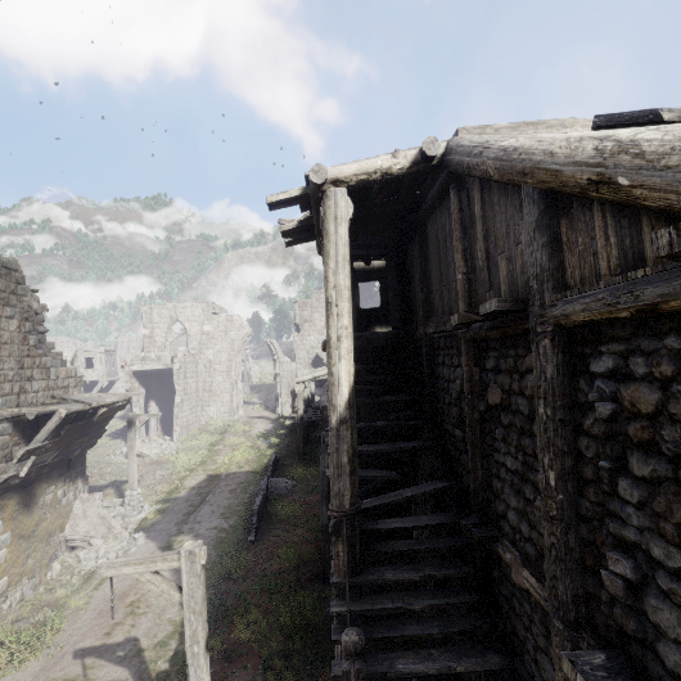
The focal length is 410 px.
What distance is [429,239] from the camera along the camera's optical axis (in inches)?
334

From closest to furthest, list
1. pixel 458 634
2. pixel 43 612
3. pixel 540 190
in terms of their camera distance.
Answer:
1. pixel 540 190
2. pixel 458 634
3. pixel 43 612

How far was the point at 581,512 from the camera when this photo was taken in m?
3.66

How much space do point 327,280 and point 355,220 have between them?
289 centimetres

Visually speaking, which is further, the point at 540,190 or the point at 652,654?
the point at 540,190

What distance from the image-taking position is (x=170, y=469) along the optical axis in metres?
25.7

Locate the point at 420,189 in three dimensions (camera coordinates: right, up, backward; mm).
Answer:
(1759, 3326, -8875)

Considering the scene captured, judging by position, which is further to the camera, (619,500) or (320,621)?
(320,621)

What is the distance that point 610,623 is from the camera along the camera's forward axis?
10.9ft

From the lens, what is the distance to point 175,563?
6.57 meters

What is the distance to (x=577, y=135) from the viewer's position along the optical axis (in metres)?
3.53

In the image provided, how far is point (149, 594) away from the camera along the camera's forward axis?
13469mm

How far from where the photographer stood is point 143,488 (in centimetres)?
2241

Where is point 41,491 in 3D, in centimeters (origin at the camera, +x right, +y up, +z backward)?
(-1059, -531, -1493)

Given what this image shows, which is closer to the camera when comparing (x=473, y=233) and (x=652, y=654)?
(x=652, y=654)

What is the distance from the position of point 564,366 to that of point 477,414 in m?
2.52

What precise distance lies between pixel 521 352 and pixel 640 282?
81.8 inches

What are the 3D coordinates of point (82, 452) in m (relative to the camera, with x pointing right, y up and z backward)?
(-10.64, -4.60, -17.32)

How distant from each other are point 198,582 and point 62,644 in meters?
8.19

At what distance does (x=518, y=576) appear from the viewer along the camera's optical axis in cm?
476

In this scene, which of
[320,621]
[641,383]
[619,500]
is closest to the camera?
[641,383]

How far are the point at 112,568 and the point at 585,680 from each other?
639 centimetres

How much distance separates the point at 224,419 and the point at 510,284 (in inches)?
1365
